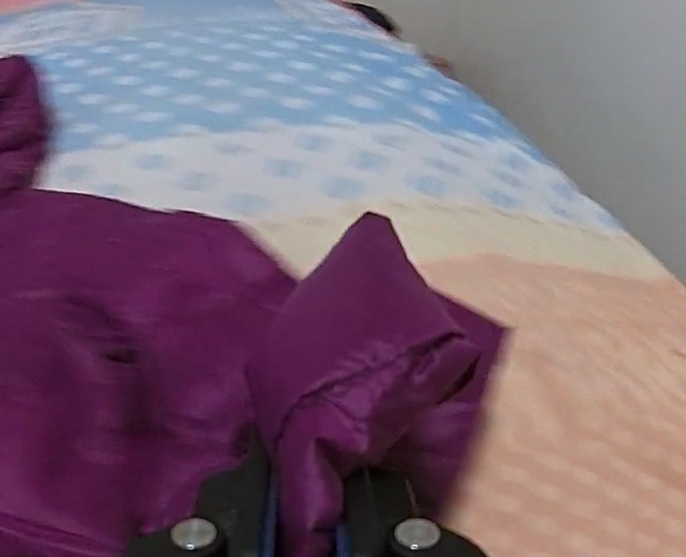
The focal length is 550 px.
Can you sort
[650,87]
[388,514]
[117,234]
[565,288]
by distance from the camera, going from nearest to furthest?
[388,514]
[117,234]
[565,288]
[650,87]

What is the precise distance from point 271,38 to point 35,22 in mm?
501

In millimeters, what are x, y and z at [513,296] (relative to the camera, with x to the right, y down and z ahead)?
(113, 12, 352)

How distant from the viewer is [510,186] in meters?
0.504

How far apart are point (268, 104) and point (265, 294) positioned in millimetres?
322

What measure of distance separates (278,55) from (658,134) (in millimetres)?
938

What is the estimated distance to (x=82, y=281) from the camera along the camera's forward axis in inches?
10.74

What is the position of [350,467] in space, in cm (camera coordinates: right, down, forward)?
(0.2, 3.1, 8.7)

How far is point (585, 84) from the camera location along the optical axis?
1322 mm

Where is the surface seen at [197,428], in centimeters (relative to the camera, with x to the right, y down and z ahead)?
(-6.3, 6.6, 23.0)

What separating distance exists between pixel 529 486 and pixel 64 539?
8.24 inches

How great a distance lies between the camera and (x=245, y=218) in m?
0.399

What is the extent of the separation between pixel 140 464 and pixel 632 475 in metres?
0.245

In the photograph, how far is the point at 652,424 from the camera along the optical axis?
10.95 inches

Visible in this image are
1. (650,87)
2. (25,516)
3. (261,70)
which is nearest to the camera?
(25,516)

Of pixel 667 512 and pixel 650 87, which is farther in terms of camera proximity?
pixel 650 87

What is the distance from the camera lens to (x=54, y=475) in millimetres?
192

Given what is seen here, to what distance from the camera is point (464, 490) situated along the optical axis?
24.0cm

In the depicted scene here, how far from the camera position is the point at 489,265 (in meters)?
0.375

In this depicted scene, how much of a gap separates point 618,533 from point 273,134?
0.430m

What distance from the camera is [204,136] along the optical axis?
0.497 metres

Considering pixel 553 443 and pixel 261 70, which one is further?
pixel 261 70

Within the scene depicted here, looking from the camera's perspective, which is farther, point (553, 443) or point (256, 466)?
point (553, 443)
